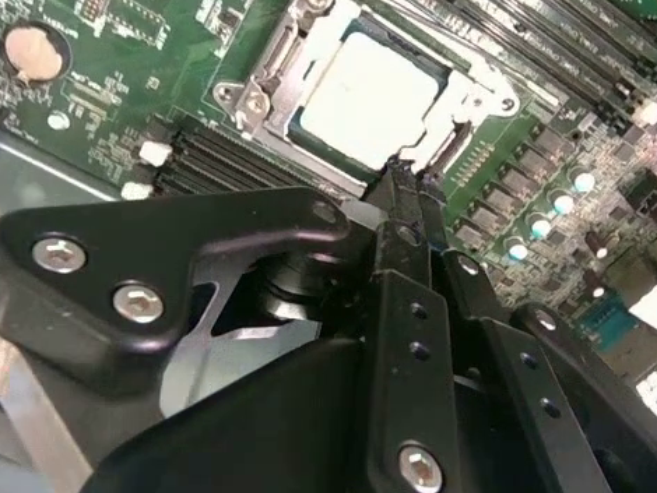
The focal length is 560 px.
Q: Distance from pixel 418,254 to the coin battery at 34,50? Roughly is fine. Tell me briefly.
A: About 171 millimeters apart.
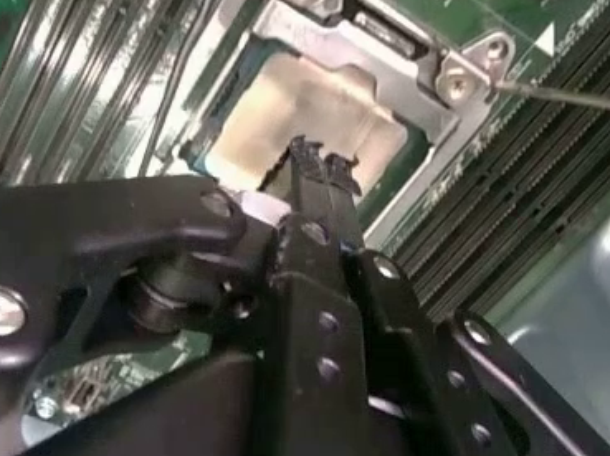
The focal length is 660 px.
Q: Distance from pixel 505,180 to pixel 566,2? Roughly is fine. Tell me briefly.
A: About 49 millimeters apart.
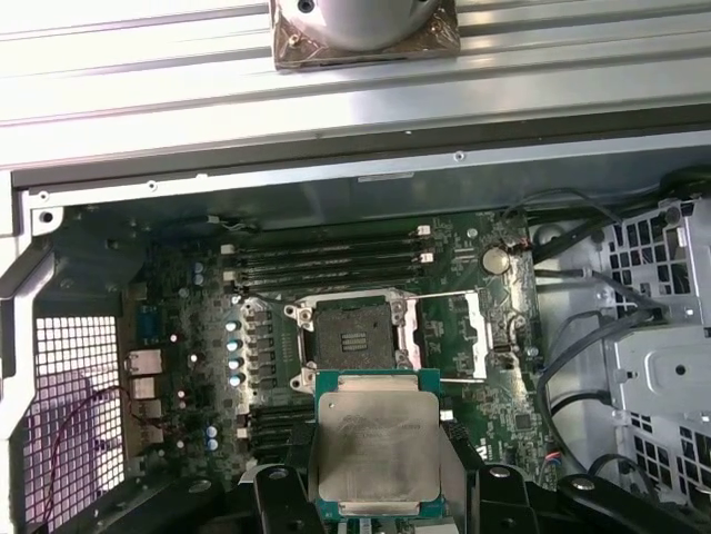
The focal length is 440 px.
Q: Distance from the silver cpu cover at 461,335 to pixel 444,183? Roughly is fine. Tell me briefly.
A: About 130 millimeters apart.
